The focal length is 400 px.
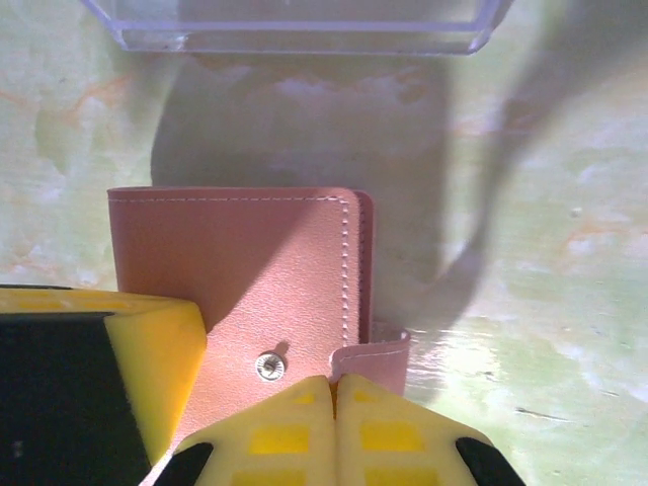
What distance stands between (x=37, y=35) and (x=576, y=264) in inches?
6.95

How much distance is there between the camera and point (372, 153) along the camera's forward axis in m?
0.114

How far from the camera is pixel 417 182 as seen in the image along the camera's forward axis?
4.50 inches

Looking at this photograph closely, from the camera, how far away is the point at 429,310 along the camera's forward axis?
0.122 m

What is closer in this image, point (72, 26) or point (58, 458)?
point (58, 458)

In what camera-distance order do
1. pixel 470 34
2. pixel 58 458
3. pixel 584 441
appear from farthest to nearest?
1. pixel 584 441
2. pixel 470 34
3. pixel 58 458

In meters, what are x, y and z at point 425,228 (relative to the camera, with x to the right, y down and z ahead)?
(0.029, -0.005, 0.117)

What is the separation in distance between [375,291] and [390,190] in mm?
31

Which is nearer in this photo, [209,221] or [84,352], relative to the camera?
[84,352]

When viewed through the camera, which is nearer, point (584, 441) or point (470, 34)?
point (470, 34)

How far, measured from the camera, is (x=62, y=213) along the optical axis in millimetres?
133

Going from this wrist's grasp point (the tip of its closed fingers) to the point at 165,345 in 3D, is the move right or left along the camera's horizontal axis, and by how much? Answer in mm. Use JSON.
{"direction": "left", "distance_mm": 40}

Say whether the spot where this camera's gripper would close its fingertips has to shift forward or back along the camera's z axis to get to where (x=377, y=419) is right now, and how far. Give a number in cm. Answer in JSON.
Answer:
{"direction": "back", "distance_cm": 2.2}

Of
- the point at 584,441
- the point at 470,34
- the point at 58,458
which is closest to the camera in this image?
the point at 58,458

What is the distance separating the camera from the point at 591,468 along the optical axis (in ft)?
0.414

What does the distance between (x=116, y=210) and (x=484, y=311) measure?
0.368 feet

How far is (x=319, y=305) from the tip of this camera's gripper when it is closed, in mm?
26

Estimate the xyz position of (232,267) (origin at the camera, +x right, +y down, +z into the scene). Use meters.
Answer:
(-0.026, 0.007, 0.110)

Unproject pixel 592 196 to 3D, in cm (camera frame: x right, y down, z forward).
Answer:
(7.4, -1.3, 10.8)

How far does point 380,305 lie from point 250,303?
0.040 meters

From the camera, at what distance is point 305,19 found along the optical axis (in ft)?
0.353

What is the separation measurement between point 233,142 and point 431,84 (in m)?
0.060

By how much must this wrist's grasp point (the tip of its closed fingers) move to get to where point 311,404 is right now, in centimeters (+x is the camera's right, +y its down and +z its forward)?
(-0.5, -0.5, -1.6)

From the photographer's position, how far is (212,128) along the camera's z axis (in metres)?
0.119

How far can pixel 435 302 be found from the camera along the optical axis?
0.398 feet

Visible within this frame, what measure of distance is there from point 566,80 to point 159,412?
12.9 centimetres

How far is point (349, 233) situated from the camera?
103mm
